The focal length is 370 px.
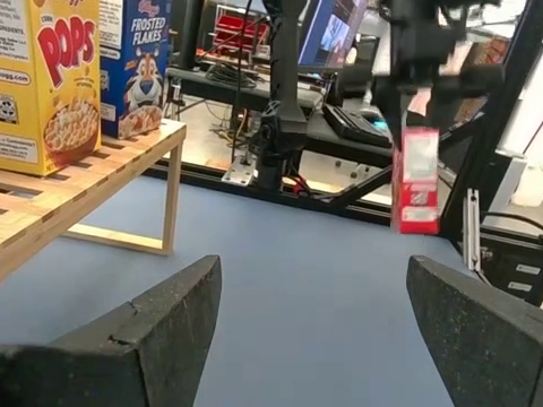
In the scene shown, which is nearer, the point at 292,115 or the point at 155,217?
the point at 155,217

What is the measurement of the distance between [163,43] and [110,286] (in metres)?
0.257

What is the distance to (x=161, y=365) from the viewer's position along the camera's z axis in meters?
0.068

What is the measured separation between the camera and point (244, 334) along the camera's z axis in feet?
1.222

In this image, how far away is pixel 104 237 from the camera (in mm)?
470

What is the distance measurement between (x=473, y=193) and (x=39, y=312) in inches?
26.39

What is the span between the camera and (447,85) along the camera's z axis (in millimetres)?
412

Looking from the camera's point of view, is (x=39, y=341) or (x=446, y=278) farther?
(x=39, y=341)

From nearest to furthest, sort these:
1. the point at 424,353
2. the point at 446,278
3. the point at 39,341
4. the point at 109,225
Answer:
the point at 446,278, the point at 39,341, the point at 424,353, the point at 109,225

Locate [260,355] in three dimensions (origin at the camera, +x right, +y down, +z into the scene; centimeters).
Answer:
(-1.0, 14.5, 34.8)

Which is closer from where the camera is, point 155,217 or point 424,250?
point 155,217

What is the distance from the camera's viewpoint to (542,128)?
3679 millimetres

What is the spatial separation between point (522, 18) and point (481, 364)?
686 millimetres

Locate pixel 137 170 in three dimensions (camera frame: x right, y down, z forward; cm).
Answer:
(-10.7, -2.7, 29.6)

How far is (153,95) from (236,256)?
0.799ft

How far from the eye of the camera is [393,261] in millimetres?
572

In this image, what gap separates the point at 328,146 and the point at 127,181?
841mm

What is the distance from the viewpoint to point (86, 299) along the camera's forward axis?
376 mm

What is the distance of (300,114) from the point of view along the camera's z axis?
653mm

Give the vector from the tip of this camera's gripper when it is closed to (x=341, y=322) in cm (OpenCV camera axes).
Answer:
(6.6, 11.6, 30.6)

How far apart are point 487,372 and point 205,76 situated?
3.658 feet

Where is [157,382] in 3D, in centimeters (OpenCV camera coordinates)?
(-2.1, 3.3, 6.7)

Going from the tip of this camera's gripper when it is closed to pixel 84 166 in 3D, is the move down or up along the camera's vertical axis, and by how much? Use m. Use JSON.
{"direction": "up", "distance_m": 0.045}

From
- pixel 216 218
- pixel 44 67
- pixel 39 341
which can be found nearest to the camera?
pixel 44 67

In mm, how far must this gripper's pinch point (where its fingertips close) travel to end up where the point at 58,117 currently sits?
193

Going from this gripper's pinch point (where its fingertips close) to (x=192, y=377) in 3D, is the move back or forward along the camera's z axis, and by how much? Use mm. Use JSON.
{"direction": "back", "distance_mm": 25}

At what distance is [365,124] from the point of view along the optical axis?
3.943 feet
